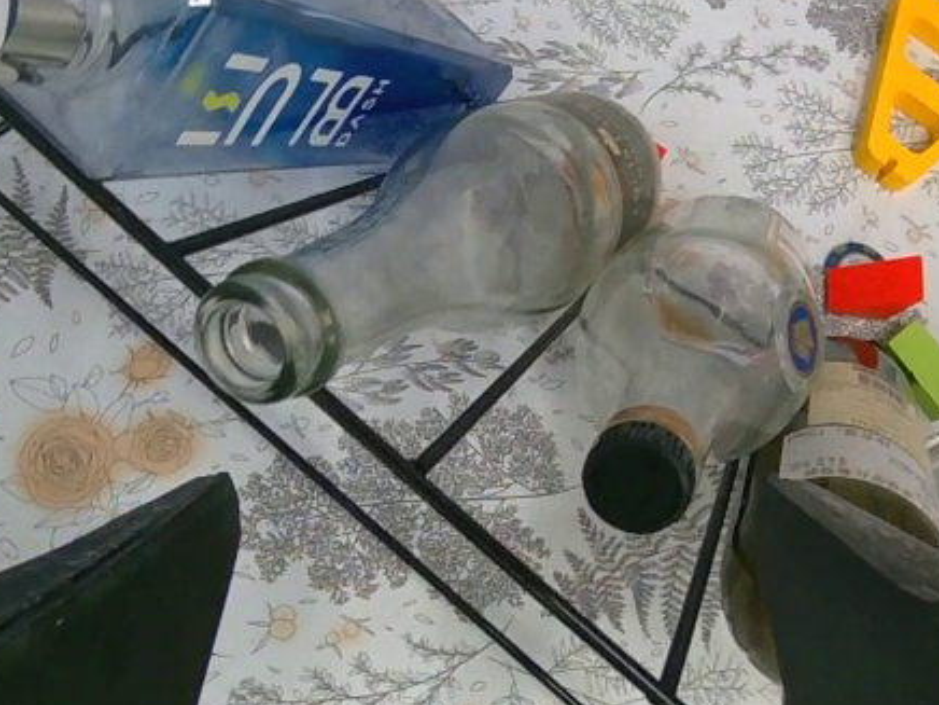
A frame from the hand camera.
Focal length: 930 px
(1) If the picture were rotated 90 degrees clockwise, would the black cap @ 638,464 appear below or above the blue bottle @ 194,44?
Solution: Below
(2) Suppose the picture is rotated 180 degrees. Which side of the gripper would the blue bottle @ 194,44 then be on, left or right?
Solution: Right
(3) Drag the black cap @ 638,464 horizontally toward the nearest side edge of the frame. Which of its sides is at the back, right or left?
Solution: Left
